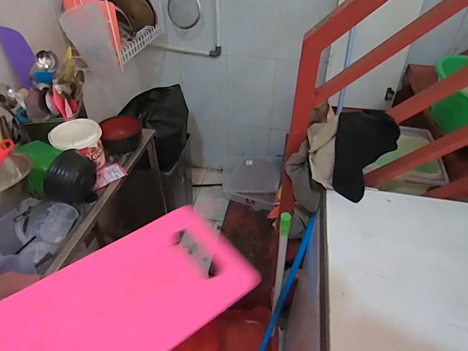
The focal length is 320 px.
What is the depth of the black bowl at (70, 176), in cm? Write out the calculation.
Opposite edges: (70, 149), (70, 204)
Actual span ≈ 14.6 cm
Span in the image = 204 - 149 = 55 px
Depth = focal length * actual span / span in the image = 320 * 14.6 / 55 = 84.9 cm
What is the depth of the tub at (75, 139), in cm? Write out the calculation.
Opposite edges: (48, 133), (106, 162)
Actual span ≈ 18.9 cm
Span in the image = sqrt((106 - 48)^2 + (162 - 133)^2) = 65 px
Depth = focal length * actual span / span in the image = 320 * 18.9 / 65 = 93.0 cm
